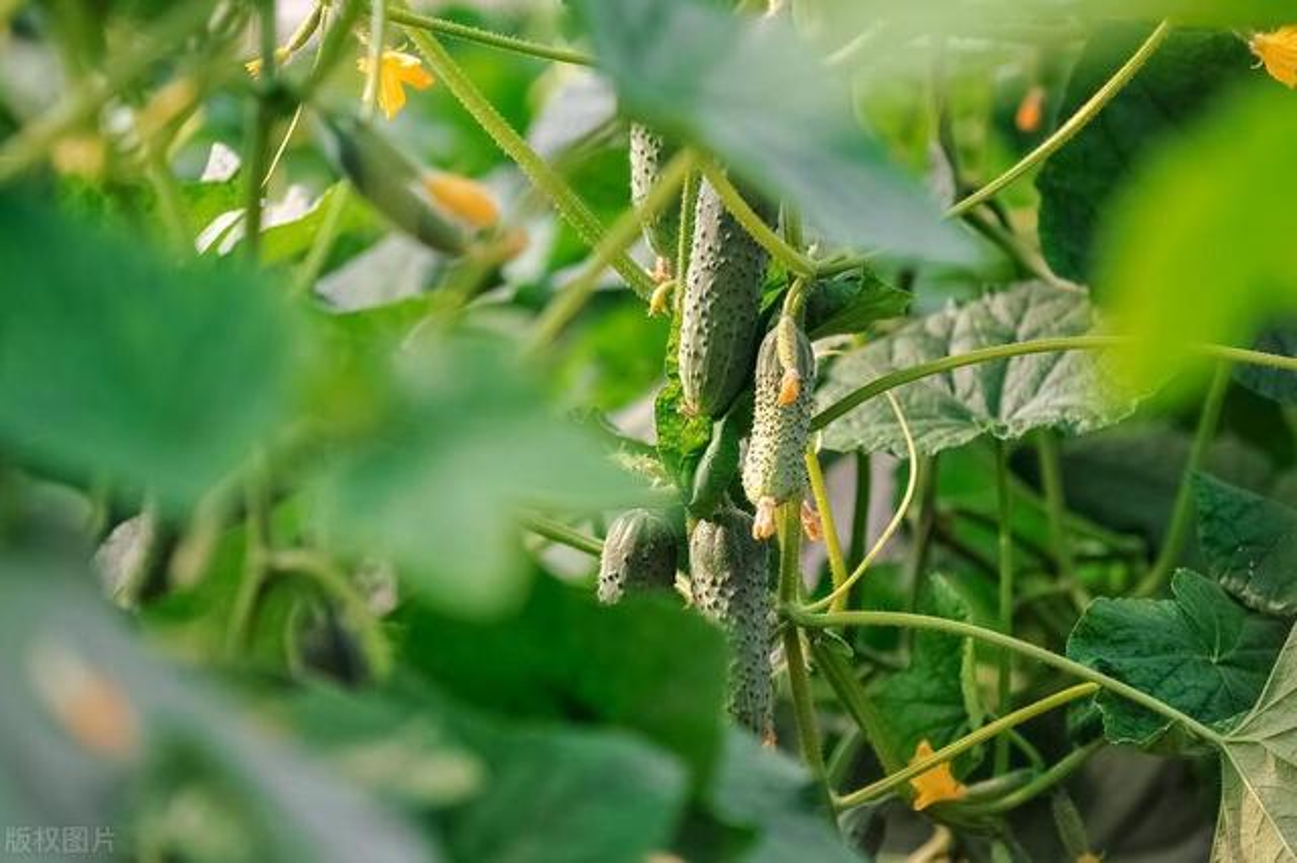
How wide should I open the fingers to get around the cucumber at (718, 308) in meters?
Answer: 0.04m
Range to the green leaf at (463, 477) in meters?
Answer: 0.87m
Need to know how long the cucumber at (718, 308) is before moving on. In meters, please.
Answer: 0.11m
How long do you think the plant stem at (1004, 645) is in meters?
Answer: 0.22m
